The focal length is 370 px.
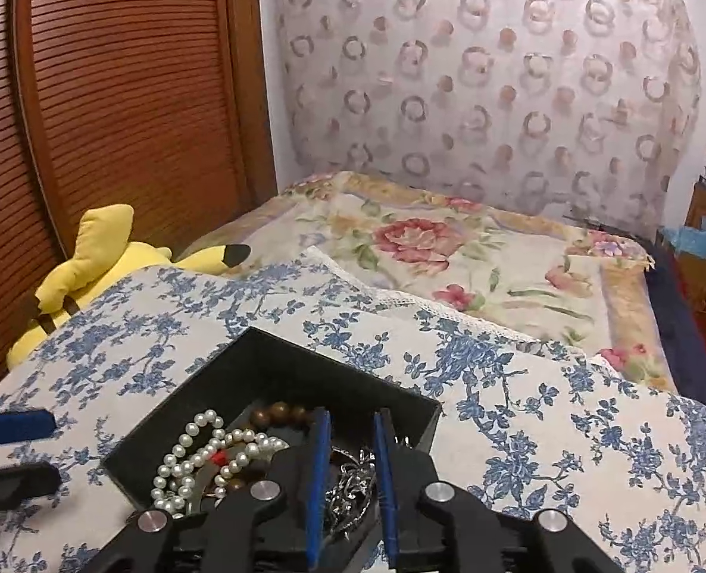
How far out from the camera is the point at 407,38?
1588mm

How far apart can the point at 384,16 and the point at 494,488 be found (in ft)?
6.83

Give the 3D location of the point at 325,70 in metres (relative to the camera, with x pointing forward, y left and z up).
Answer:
(1.840, 0.154, 1.248)

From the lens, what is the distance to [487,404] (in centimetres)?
23.4

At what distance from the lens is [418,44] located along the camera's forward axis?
1587mm

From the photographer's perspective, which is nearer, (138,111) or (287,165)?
(138,111)

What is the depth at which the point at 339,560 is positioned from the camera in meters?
0.15

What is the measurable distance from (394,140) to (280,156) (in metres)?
0.73

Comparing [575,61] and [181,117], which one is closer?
[181,117]

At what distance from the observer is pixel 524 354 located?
0.27m

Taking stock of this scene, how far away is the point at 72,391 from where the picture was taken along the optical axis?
24.9 centimetres

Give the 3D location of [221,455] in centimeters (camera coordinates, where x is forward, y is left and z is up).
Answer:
(18.5, 7.6, -9.5)

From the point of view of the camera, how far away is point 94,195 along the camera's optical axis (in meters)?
0.73

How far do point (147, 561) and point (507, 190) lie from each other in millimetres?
2068

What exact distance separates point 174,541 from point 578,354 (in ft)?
2.52

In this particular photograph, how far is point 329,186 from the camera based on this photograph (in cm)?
130.2

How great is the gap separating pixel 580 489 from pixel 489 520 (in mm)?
173

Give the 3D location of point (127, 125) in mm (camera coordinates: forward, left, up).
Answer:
(772, 588, 446)

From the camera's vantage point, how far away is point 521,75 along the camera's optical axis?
4.838 feet

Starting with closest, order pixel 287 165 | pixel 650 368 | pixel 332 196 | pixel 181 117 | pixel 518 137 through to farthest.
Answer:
pixel 650 368
pixel 181 117
pixel 332 196
pixel 518 137
pixel 287 165

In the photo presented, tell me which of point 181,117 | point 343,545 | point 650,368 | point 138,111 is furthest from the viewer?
point 181,117

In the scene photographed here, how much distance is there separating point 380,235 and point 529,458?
927 mm
